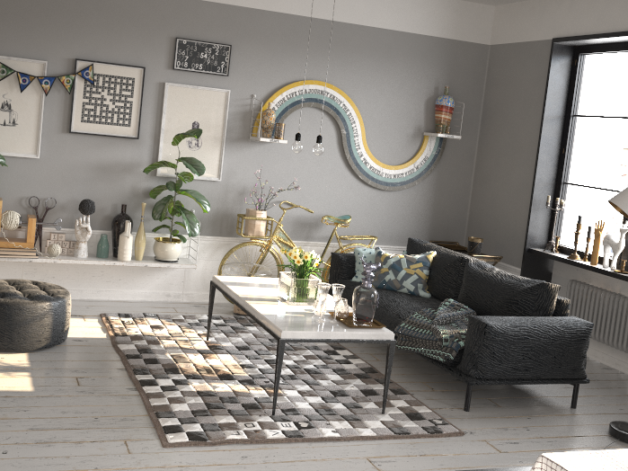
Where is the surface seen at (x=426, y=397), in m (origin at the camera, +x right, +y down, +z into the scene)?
(0.72, 1.04, 5.25)

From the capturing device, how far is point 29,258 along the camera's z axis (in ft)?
20.2

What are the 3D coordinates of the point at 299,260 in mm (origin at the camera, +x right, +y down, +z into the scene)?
(-93, 156, 5087)

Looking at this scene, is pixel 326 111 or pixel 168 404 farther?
pixel 326 111

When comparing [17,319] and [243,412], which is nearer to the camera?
[243,412]

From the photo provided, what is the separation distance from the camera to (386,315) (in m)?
5.96

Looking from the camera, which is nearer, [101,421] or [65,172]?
[101,421]

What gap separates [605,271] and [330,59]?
2928mm

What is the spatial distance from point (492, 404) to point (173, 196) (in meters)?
3.01

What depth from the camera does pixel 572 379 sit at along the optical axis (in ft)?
17.8

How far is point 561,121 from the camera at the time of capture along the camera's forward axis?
7.06m

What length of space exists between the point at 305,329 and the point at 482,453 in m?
1.16

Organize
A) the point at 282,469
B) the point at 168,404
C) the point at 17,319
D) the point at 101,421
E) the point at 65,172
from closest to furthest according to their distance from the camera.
the point at 282,469
the point at 101,421
the point at 168,404
the point at 17,319
the point at 65,172

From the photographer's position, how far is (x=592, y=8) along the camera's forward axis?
6538mm

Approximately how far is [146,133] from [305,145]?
4.81 ft

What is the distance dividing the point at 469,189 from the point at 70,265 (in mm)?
3908

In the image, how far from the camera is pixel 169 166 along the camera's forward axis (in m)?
6.58

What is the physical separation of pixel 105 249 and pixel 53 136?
1023mm

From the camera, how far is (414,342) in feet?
17.9

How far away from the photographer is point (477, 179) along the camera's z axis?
7.90m

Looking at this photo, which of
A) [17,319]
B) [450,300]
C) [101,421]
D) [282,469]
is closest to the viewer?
[282,469]

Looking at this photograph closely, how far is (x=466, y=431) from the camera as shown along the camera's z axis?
473 cm

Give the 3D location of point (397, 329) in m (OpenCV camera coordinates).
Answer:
(0.58, 0.65, 5.63)
